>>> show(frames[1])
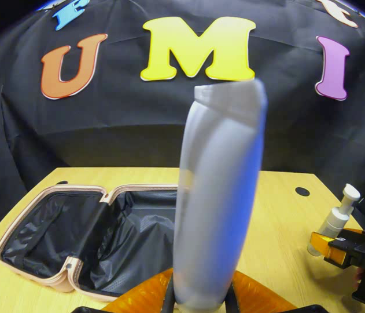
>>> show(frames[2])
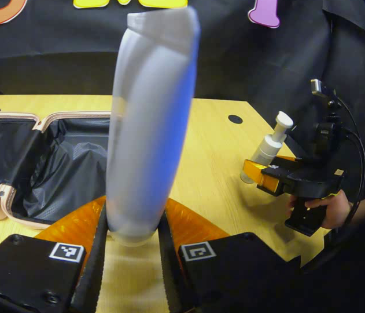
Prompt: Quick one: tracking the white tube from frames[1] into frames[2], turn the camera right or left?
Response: left

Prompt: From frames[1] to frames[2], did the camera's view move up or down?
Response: down

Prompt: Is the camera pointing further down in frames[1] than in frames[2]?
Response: no

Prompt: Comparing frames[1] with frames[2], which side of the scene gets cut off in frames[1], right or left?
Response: right

